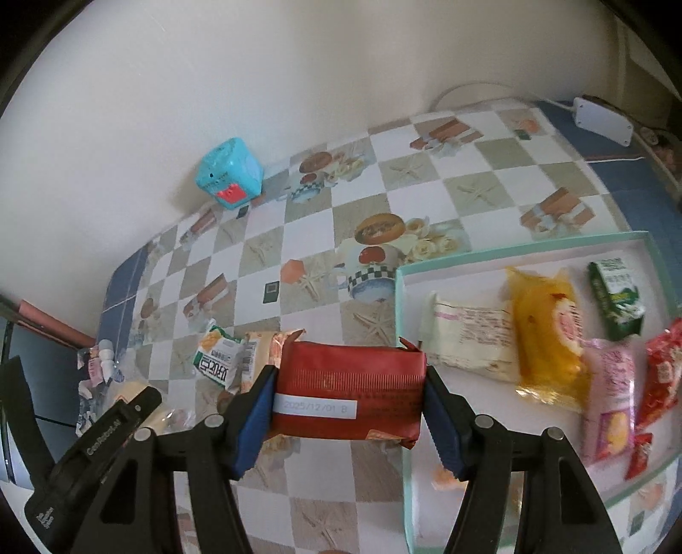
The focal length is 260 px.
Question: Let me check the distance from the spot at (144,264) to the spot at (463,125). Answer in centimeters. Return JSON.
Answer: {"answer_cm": 66.0}

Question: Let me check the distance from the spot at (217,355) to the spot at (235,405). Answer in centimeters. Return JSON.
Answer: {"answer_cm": 19.2}

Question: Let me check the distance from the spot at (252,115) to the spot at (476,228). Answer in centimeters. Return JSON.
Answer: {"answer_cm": 34.8}

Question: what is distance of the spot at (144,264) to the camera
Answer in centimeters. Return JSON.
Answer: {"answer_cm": 45.7}

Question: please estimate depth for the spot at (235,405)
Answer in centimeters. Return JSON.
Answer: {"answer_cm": 7.9}

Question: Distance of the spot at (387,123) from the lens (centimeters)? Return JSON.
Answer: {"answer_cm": 32.8}

